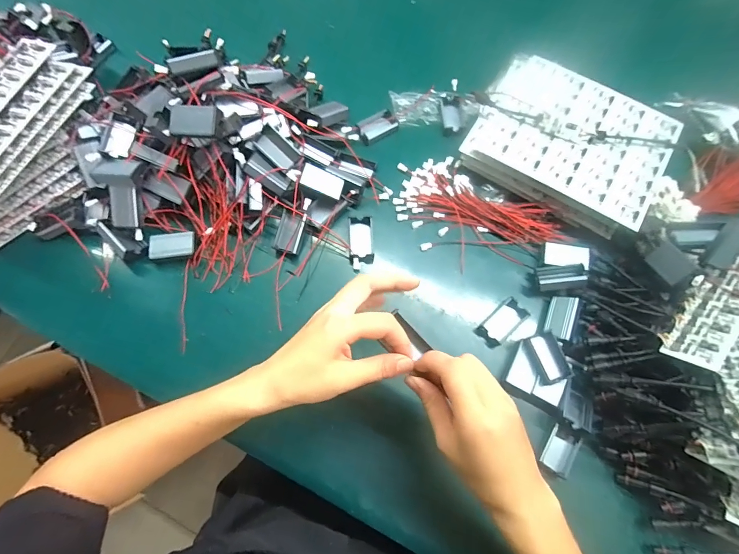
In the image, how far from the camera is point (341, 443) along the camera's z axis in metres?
0.386

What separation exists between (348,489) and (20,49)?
59.0 cm

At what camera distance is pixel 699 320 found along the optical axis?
1.118ft

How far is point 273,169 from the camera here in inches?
16.22

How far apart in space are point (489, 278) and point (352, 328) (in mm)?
226

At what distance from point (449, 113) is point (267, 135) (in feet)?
0.824

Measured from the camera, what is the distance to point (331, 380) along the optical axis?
27.7cm

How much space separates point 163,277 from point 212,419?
210 mm

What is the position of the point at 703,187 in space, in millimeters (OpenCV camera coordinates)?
(418, -112, 458)

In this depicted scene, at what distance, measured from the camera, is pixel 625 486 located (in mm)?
364

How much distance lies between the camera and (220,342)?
0.402 meters

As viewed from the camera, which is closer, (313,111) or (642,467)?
(642,467)

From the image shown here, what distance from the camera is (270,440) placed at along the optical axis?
0.379m

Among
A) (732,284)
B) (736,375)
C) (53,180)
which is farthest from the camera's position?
(53,180)

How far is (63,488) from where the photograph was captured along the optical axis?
280 mm

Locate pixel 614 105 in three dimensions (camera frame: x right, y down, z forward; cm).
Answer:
(31.1, -21.8, 46.4)

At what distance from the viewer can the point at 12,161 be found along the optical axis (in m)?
0.376

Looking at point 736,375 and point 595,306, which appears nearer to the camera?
point 736,375

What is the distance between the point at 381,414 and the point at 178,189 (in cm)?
33.8

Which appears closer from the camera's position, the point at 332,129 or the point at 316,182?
the point at 316,182

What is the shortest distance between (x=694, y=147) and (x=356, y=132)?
448 millimetres

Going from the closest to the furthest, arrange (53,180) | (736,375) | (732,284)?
(736,375)
(732,284)
(53,180)

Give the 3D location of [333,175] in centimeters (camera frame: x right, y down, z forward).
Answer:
(-4.3, -12.2, 44.0)
